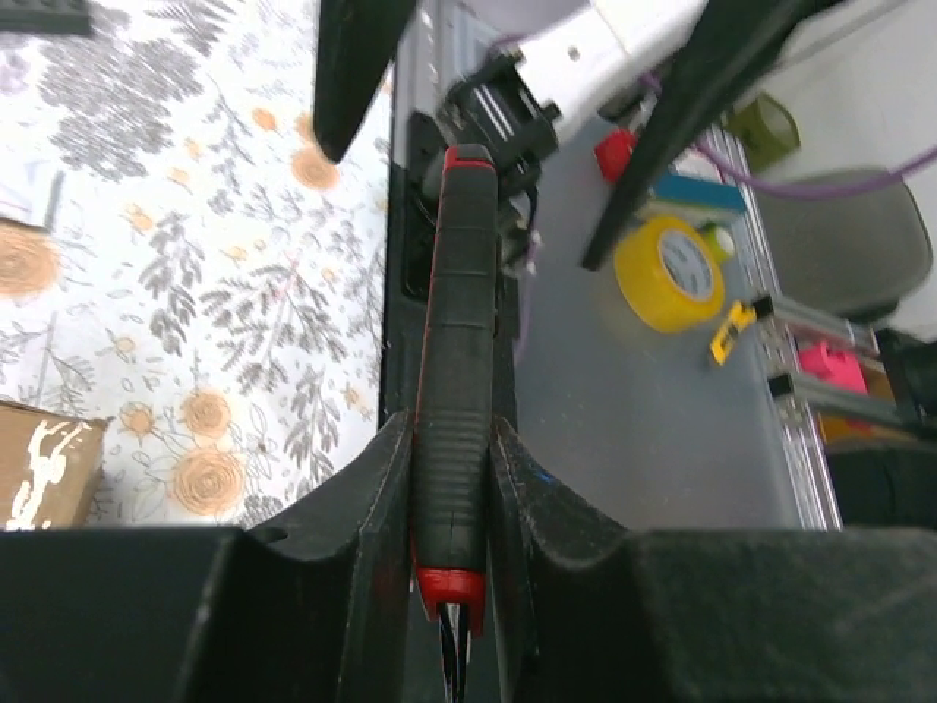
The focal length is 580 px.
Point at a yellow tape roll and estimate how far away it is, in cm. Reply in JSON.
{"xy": [668, 274], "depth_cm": 59.9}
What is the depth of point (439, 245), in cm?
15.2
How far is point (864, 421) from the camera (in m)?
0.801
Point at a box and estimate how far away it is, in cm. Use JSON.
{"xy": [53, 453], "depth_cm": 22.6}
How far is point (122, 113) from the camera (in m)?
0.400
